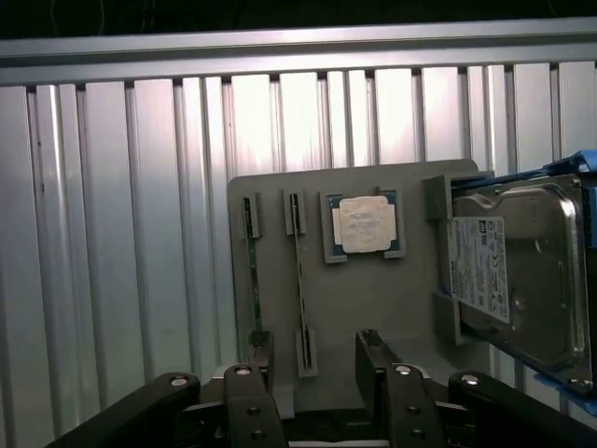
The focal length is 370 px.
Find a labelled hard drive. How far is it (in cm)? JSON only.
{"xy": [515, 232], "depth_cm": 19.7}
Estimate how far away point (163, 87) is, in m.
0.301
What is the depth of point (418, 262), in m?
0.303
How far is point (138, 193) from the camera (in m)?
0.303
